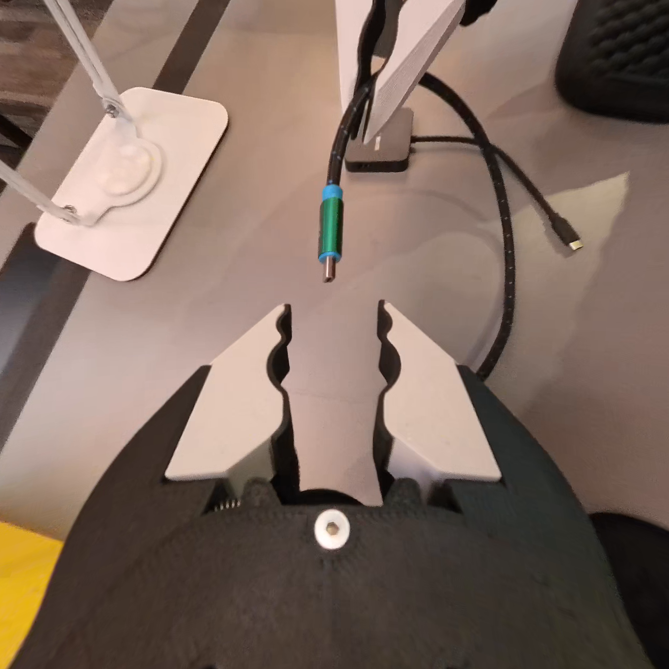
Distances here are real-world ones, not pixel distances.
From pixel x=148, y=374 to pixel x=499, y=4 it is 513 millimeters.
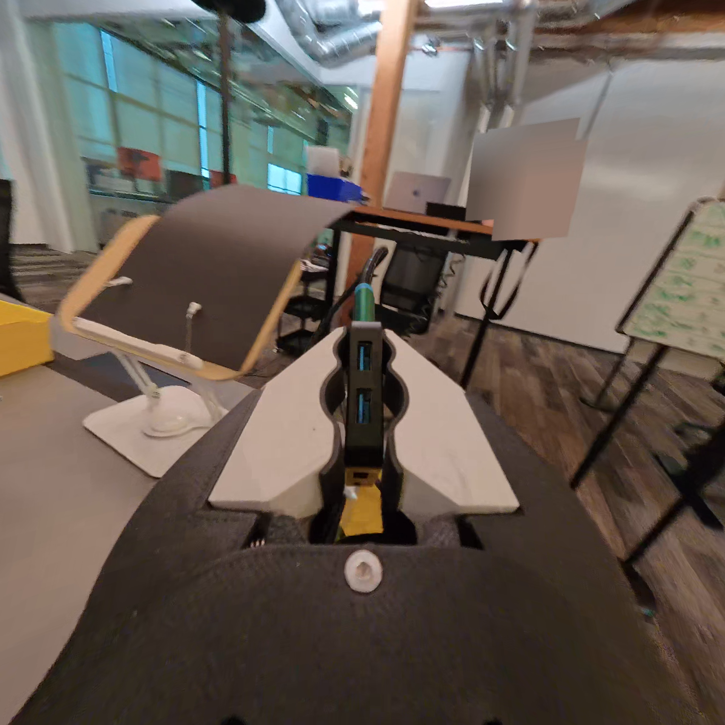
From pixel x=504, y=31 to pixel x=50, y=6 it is 4480 millimeters.
